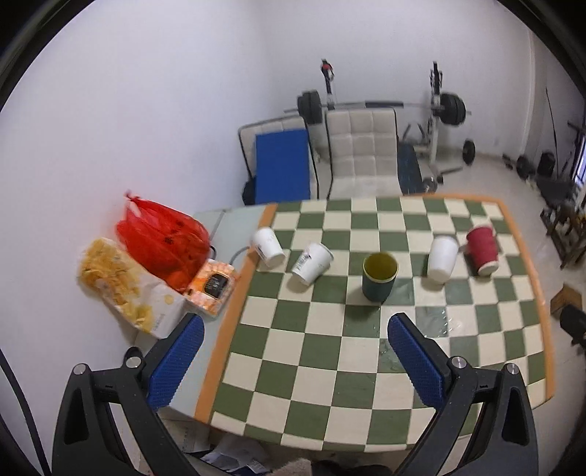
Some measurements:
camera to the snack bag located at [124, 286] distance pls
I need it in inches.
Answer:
roughly 16.9in
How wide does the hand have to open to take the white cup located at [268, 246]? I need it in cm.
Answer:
roughly 6.0cm
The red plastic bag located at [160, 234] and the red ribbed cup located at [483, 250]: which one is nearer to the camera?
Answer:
the red ribbed cup
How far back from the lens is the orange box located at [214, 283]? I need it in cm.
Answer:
roughly 53.1cm
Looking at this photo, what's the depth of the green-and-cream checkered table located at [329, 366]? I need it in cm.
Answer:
roughly 40.3cm
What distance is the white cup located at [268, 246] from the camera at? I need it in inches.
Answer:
roughly 22.3in
